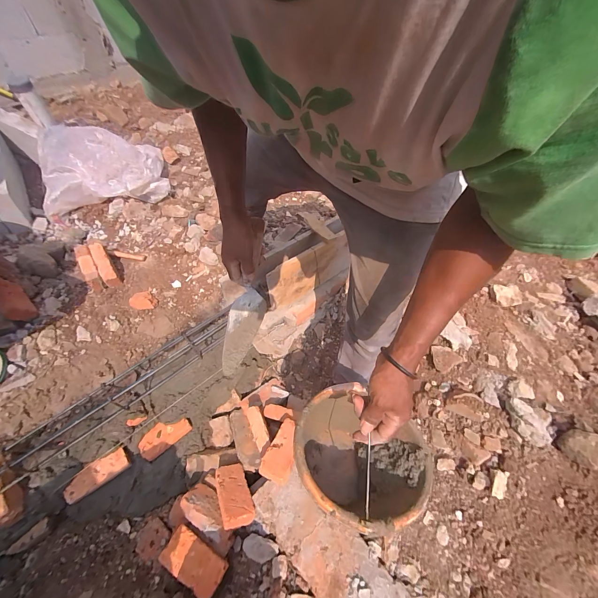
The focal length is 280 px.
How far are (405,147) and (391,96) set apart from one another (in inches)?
1.59

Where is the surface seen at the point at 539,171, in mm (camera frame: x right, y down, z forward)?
(162, -86, 190)

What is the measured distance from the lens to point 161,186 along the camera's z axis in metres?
1.191

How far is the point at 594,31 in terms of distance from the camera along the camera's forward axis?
0.112 metres

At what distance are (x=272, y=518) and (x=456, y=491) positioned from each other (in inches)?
18.39

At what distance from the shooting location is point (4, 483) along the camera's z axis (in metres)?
0.665

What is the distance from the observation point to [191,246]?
1157mm

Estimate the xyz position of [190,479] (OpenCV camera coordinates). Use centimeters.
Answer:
(-32.6, 54.3, 84.5)

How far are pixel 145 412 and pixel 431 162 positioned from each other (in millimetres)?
1000

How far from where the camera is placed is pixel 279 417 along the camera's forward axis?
880 millimetres

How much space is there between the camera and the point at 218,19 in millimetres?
200

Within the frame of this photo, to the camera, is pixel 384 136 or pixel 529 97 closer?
pixel 529 97

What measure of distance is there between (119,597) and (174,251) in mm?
1007

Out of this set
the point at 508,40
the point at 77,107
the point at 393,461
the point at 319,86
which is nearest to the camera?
the point at 508,40

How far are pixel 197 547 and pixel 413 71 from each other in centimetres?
95.5

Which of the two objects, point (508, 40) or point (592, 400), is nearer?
point (508, 40)

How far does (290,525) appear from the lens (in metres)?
0.689

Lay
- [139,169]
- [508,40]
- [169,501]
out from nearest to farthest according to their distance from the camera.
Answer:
[508,40]
[169,501]
[139,169]

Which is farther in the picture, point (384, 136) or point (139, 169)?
point (139, 169)

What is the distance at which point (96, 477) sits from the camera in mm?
766

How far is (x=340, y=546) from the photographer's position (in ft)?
2.187

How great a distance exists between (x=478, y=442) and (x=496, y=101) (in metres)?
0.806

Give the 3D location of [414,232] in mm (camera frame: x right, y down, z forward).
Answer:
(189, -109, 460)
